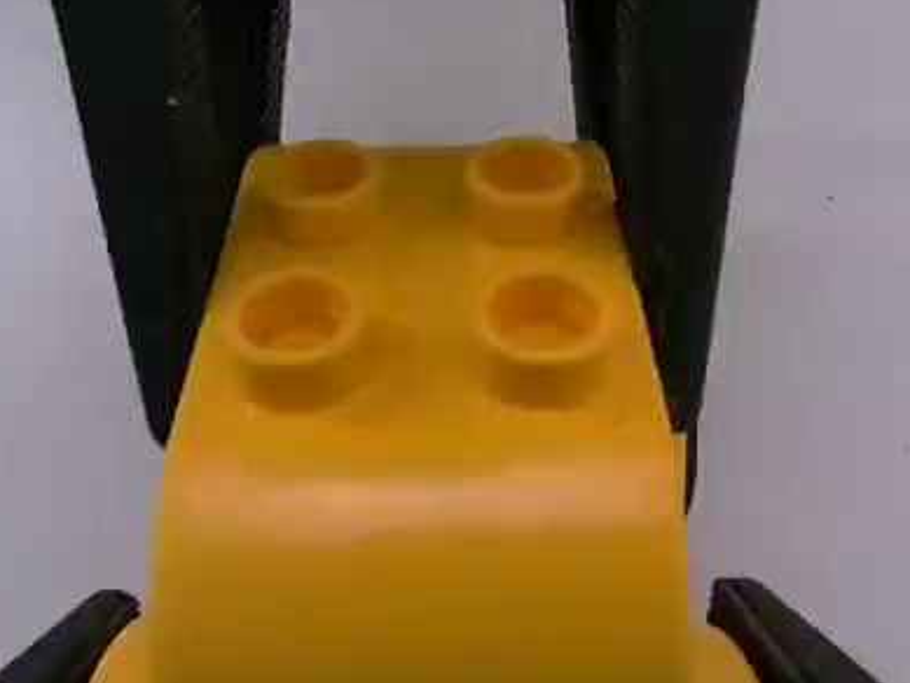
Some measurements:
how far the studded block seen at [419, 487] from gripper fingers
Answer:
Around 4.3 cm, I'd say.
